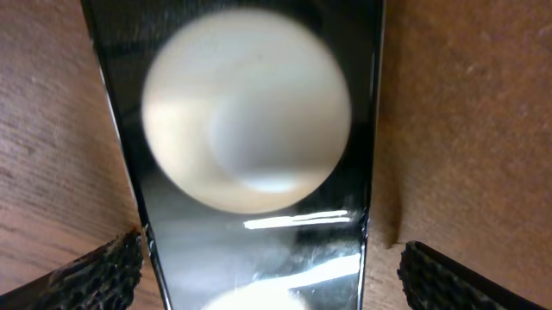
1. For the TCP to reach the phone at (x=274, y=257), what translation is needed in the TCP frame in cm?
right by 0.0, down by 0.1, back by 0.1
